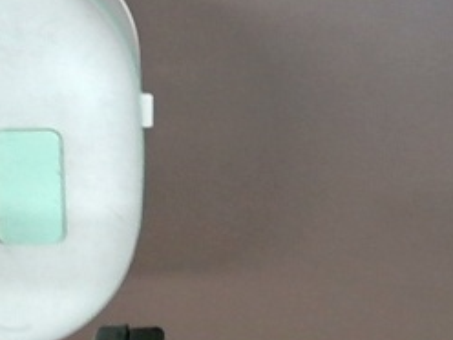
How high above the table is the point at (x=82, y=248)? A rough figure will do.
18cm
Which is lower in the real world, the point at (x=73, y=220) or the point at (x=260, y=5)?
the point at (x=260, y=5)
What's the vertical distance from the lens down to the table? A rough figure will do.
42cm
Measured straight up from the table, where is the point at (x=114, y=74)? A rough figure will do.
17cm
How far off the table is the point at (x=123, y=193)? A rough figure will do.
17cm
